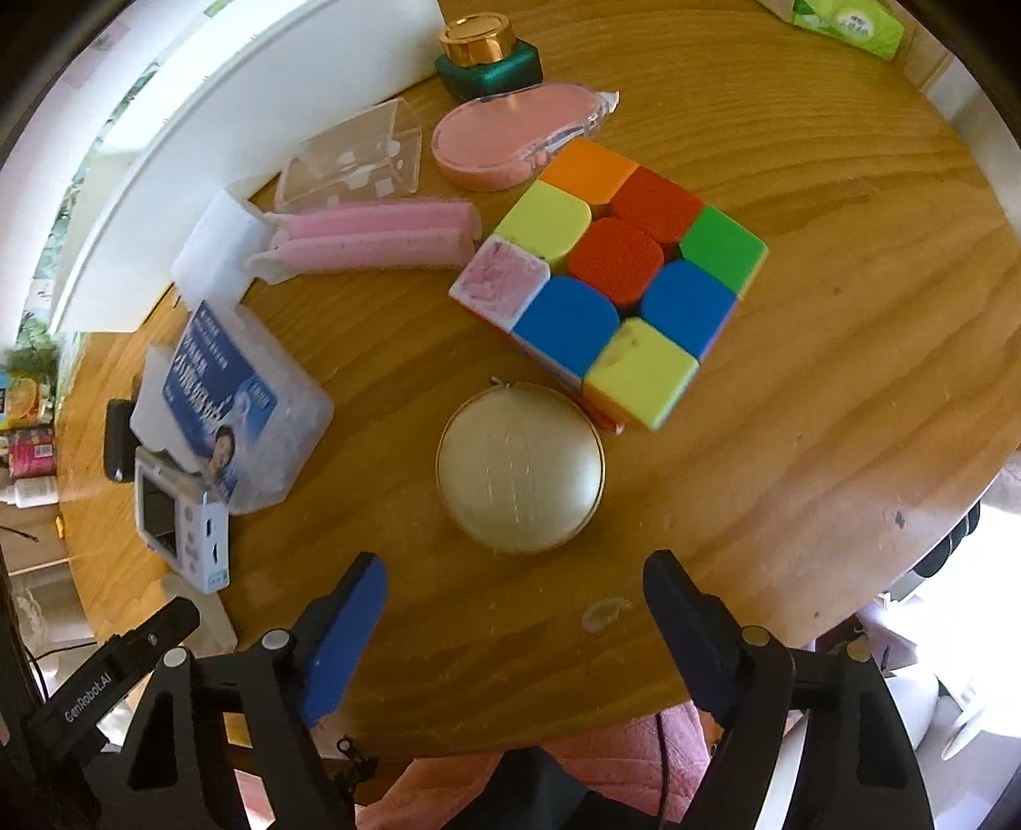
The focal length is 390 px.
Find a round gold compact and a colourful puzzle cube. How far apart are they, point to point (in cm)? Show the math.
Round gold compact: pixel (521, 465), depth ≈ 11.8 cm
Colourful puzzle cube: pixel (613, 275), depth ≈ 7.6 cm
Difference in the image plane ≈ 4.6 cm
Depth difference = 11.8 - 7.6 = 4.2 cm
Straight-line distance = sqrt(difference in the image plane^2 + depth difference^2) = sqrt(4.6^2 + 4.2^2) = 6.2 cm
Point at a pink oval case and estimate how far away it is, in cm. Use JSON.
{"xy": [505, 139], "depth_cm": 11.6}
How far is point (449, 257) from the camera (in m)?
0.121
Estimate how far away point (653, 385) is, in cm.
7.5
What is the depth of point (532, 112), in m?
0.113
